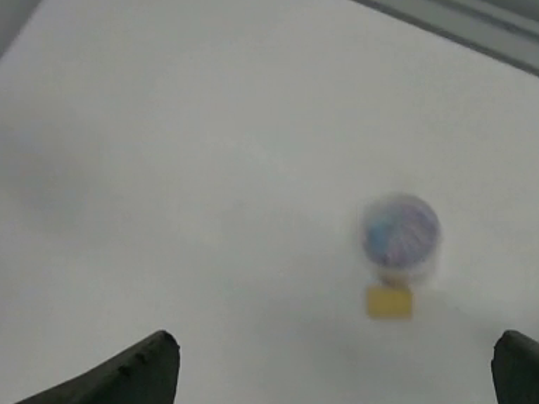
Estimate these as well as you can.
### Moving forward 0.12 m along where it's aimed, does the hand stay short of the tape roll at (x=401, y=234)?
yes

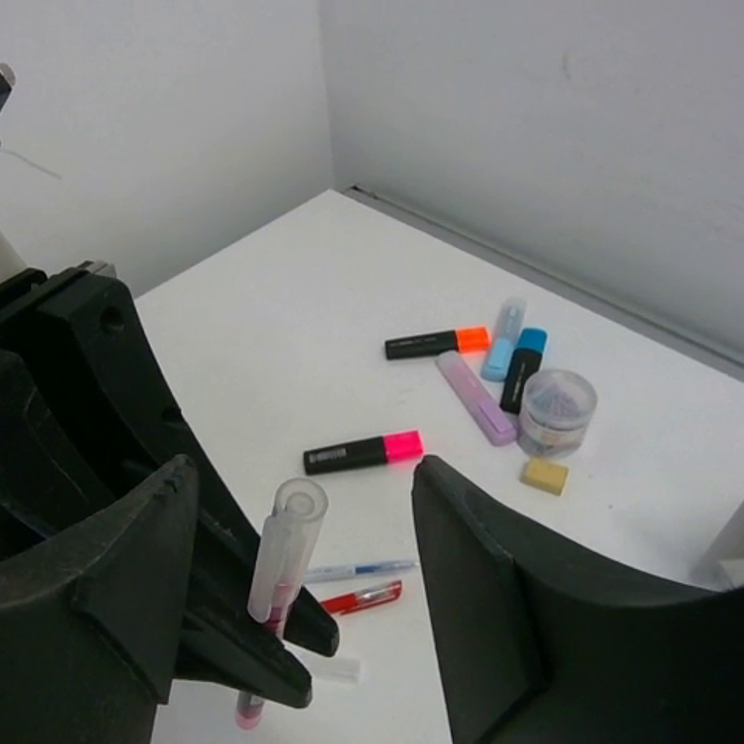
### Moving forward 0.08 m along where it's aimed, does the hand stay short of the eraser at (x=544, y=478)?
yes

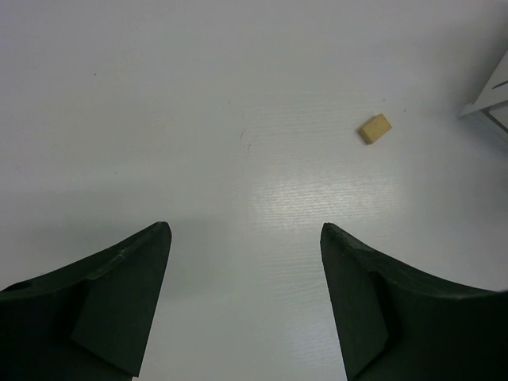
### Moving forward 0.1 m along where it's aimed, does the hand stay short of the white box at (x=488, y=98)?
yes

